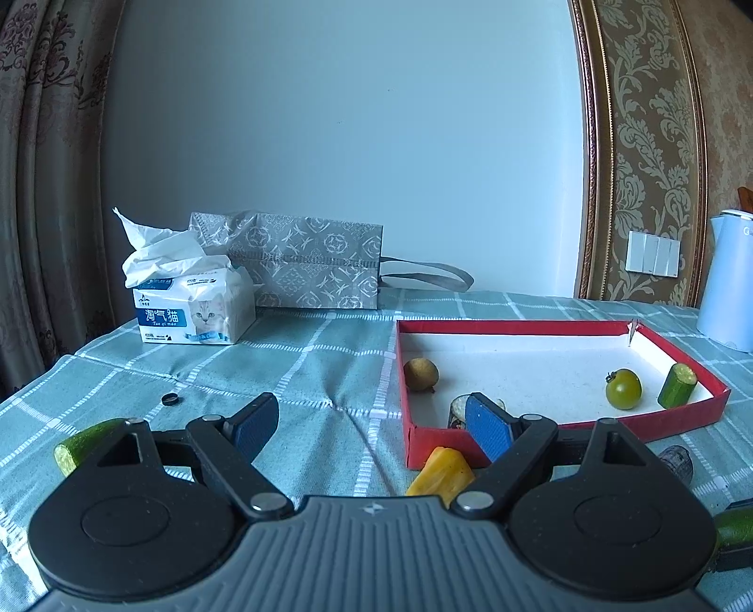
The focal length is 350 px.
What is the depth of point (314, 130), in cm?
69.9
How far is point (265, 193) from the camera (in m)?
0.751
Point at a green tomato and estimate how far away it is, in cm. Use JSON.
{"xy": [623, 388], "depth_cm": 24.2}
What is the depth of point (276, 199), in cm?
75.4
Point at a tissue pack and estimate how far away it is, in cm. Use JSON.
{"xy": [193, 301], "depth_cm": 34.7}
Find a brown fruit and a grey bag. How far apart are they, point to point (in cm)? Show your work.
Brown fruit: pixel (420, 374), depth ~ 28.0 cm
Grey bag: pixel (306, 261), depth ~ 47.9 cm
Offset in the image plane ~ 17.7 cm
Depth offset = 47.9 - 28.0 = 19.9 cm
Distance = sqrt(offset in the image plane**2 + depth offset**2) = sqrt(17.7**2 + 19.9**2) = 26.6 cm
